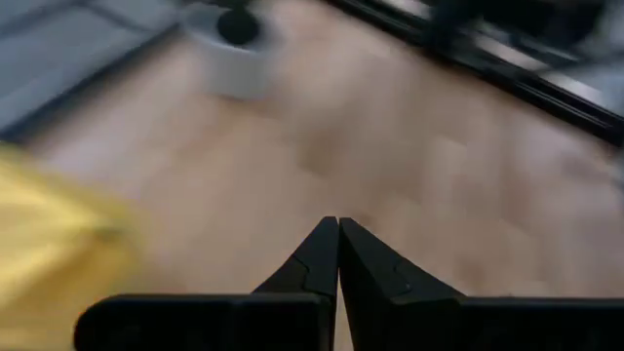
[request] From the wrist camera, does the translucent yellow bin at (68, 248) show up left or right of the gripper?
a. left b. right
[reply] a
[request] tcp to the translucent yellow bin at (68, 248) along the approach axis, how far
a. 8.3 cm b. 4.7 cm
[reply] a
